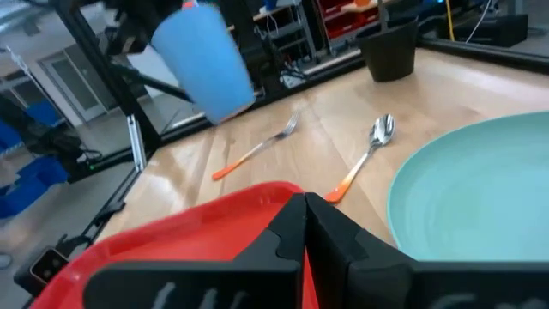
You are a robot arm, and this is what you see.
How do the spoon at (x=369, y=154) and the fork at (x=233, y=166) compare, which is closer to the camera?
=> The spoon
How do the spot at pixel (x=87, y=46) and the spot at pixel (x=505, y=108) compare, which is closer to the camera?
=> The spot at pixel (x=505, y=108)
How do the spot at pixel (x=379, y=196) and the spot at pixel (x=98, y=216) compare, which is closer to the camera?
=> The spot at pixel (x=379, y=196)
